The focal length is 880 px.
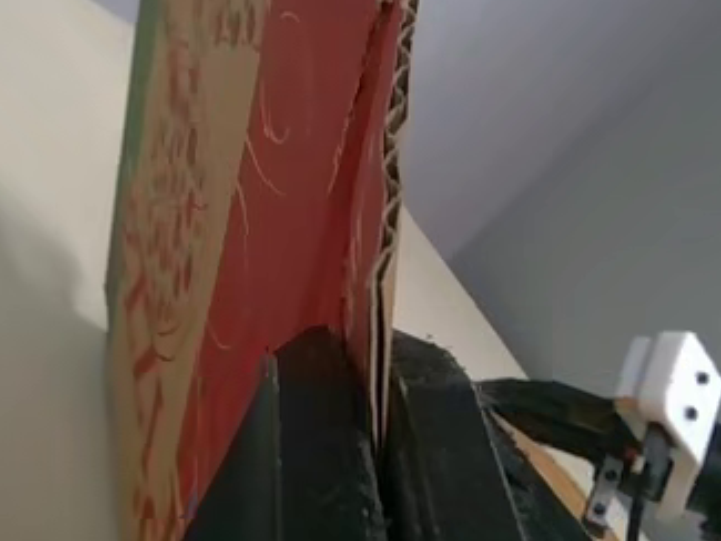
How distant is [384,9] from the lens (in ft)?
0.286

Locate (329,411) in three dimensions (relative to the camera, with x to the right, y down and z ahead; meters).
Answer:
(-0.003, 0.012, 0.072)

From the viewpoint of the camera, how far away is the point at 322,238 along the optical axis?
0.329ft

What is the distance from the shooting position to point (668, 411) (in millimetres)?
421

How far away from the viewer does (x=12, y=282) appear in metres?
0.355

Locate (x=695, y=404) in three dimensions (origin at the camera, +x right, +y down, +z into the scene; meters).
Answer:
(0.159, 0.064, 0.431)

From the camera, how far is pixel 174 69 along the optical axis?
19.3 cm

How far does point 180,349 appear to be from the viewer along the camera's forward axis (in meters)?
0.184

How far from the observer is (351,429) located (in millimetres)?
71

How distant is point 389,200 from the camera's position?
3.22 inches

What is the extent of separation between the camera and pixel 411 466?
0.068 meters
